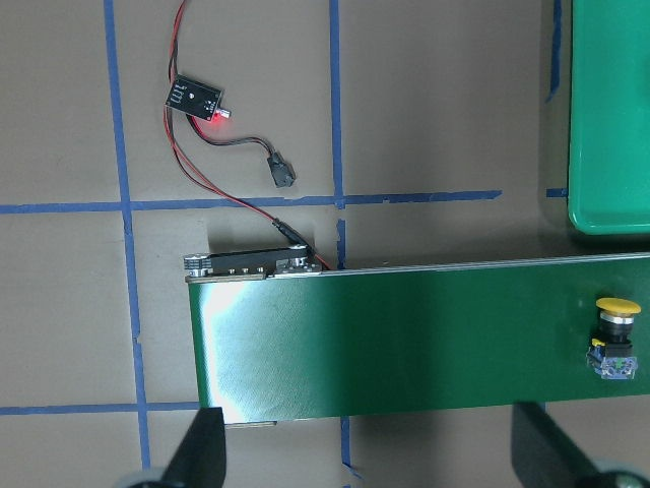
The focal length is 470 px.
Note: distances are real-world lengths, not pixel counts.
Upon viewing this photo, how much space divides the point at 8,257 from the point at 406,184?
45.8 cm

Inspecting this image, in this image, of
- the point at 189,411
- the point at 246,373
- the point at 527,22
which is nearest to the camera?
the point at 246,373

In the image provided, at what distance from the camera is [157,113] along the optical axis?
515 mm

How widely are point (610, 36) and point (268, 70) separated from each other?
0.378m

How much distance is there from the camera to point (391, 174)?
53.1 cm

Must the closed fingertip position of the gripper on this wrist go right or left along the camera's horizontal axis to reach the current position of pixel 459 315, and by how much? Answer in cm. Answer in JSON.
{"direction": "right", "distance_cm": 12.1}

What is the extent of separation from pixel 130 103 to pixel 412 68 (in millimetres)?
311

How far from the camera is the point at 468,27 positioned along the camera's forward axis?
20.19 inches

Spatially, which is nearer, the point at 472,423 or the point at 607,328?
the point at 607,328

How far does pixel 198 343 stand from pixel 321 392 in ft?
0.441

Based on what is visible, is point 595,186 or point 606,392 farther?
point 595,186

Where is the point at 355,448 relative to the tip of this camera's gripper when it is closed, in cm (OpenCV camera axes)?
(2.2, 18.9, 41.2)

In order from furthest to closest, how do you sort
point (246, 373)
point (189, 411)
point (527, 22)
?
point (189, 411), point (527, 22), point (246, 373)

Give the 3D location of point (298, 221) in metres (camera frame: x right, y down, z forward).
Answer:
(-0.034, -0.028, 0.535)

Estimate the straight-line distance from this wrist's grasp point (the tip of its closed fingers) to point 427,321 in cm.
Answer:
33.0

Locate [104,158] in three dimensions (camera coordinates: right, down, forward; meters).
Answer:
(-0.247, -0.097, 0.519)

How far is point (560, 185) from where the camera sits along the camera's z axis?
1.766 ft

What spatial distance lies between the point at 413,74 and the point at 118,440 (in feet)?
1.793

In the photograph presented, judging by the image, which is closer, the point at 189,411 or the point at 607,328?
the point at 607,328

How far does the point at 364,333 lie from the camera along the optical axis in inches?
18.78

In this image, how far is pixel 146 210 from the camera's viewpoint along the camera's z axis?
1.733 ft

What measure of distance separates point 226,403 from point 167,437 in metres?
0.141

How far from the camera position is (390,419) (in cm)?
56.9

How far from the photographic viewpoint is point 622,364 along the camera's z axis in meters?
0.482

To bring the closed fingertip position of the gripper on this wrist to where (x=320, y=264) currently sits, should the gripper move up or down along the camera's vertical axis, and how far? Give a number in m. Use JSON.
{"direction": "up", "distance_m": 0.037}

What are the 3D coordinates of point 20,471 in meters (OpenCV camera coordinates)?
(-0.371, 0.272, 0.565)

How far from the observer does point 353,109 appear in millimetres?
520
